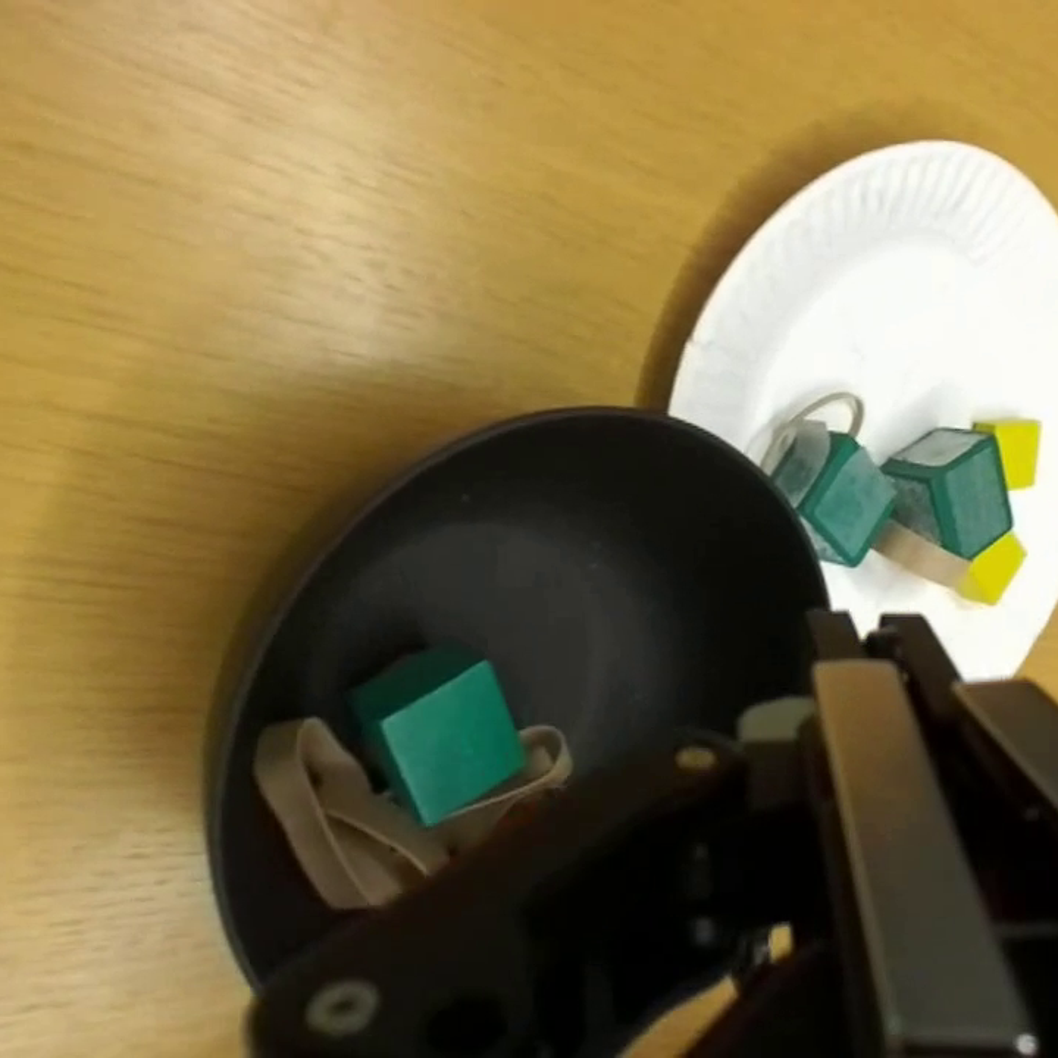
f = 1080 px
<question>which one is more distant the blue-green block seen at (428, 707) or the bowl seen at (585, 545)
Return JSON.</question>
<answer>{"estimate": "bowl"}</answer>
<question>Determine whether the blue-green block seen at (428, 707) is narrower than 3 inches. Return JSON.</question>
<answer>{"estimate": true}</answer>
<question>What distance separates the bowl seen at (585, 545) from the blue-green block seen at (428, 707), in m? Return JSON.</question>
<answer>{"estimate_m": 0.075}</answer>
